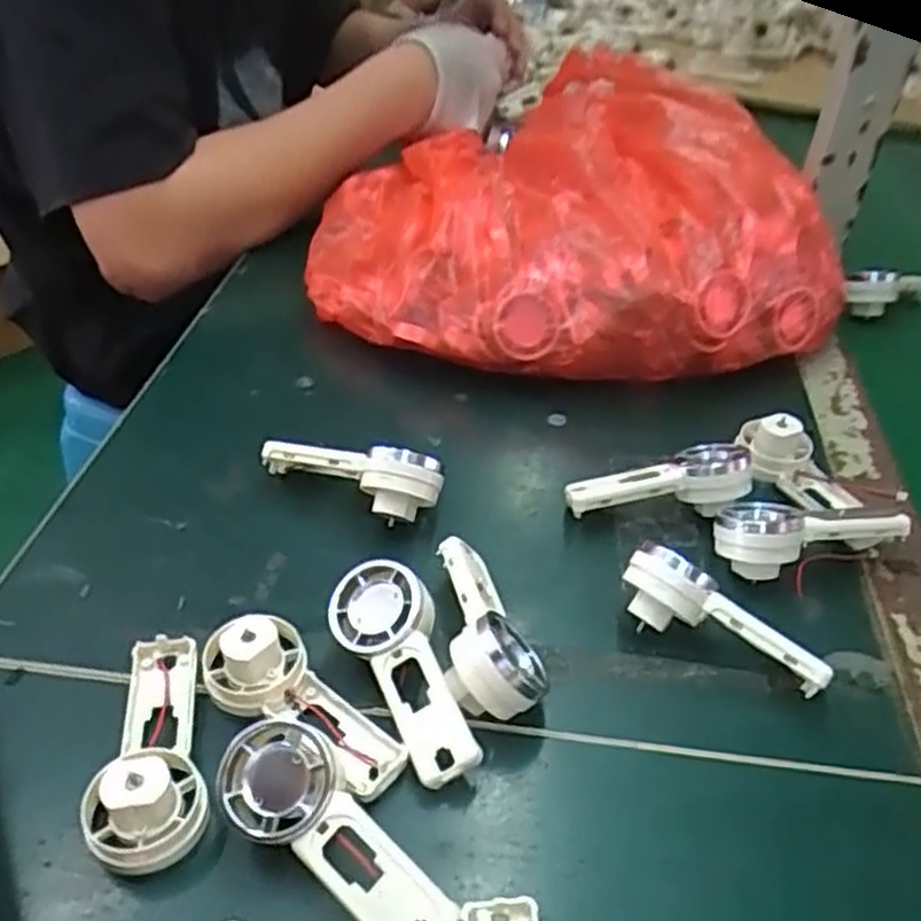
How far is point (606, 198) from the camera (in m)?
0.498
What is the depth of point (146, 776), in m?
0.288
